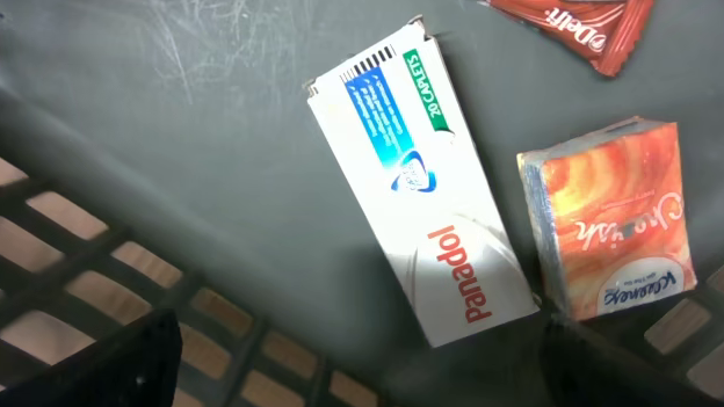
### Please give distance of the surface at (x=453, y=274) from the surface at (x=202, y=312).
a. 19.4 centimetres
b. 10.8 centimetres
b. 10.8 centimetres

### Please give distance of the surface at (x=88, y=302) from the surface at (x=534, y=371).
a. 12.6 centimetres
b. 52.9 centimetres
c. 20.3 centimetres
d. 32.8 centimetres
c. 20.3 centimetres

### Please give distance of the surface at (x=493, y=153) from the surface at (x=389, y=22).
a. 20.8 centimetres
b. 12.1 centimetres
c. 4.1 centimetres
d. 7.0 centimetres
d. 7.0 centimetres

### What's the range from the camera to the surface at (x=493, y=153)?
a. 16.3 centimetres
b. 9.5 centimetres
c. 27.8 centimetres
a. 16.3 centimetres

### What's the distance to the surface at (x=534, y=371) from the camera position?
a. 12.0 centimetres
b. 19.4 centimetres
b. 19.4 centimetres

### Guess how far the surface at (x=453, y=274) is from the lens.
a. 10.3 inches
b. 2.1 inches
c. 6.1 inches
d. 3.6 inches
c. 6.1 inches

